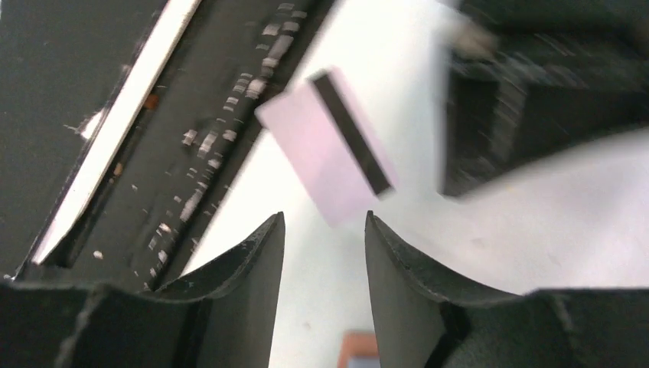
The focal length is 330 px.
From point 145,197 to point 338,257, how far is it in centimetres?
12.1

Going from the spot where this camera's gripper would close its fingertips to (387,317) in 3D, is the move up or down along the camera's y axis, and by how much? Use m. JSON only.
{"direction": "down", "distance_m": 0.021}

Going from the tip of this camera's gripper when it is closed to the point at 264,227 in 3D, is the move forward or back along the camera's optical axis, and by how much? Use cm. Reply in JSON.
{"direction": "back", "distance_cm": 2.5}

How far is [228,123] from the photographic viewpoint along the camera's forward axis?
185 millimetres

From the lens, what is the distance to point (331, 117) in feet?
0.65

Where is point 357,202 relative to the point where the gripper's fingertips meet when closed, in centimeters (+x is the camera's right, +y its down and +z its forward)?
(2.1, -0.5, 6.3)

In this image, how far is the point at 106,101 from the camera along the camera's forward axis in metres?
0.17

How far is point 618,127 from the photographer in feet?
0.35

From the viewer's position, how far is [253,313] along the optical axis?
0.278ft

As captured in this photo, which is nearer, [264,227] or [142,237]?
[264,227]

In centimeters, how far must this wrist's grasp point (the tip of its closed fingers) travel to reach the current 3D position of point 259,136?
7.3

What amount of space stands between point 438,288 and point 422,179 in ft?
0.51

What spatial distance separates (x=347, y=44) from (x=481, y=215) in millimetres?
149

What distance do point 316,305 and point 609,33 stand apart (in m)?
0.20

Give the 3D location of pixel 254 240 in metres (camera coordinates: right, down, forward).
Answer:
(-0.024, 0.018, 0.109)

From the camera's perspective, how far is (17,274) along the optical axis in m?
0.17

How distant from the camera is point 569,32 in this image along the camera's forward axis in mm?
91

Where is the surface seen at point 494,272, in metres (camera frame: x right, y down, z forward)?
(0.125, 0.066, 0.246)

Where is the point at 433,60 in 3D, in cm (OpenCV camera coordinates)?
(6.6, -7.7, 20.5)

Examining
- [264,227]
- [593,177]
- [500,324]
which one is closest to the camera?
[500,324]

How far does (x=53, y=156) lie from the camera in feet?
0.55

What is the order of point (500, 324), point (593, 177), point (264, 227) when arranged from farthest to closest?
point (593, 177) > point (264, 227) > point (500, 324)

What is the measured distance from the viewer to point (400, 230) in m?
0.22

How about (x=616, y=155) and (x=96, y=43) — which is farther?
(x=616, y=155)

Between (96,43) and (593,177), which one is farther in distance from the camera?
(593,177)

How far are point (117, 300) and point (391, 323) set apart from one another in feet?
0.24

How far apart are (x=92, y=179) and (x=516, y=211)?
0.27 metres
